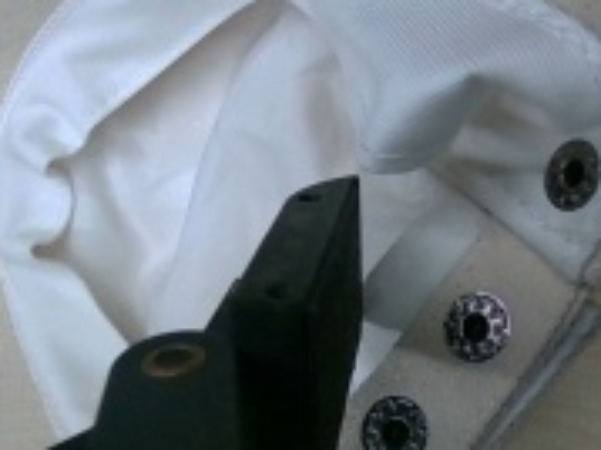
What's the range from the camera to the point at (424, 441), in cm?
9.3 cm
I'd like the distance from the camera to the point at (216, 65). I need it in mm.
221 mm
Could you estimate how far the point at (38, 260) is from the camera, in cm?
24.3 cm
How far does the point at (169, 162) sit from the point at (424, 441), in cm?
15.8 cm
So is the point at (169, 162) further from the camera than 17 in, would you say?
No
